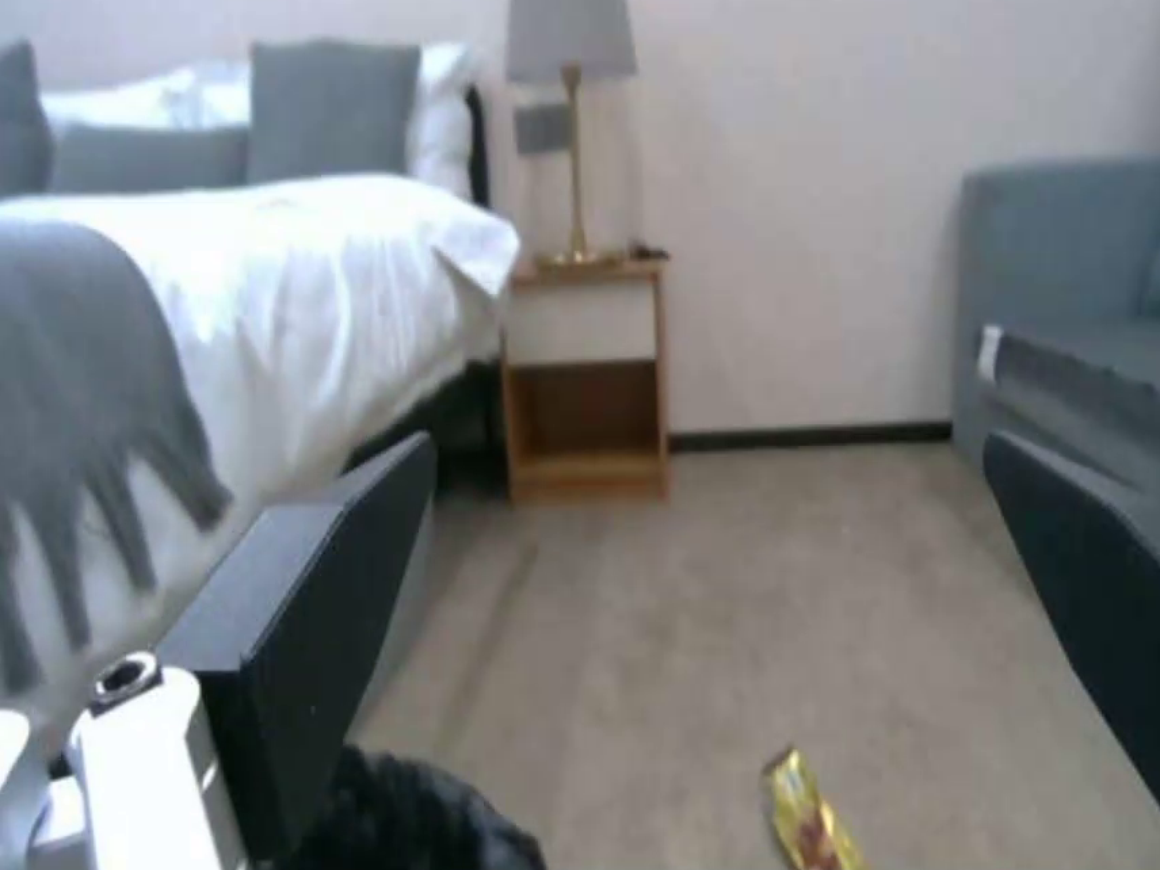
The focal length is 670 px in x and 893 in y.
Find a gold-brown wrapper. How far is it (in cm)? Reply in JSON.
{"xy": [820, 850], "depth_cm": 72.5}
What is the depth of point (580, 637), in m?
1.144
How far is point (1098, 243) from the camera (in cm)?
162.0
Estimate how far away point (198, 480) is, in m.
0.596
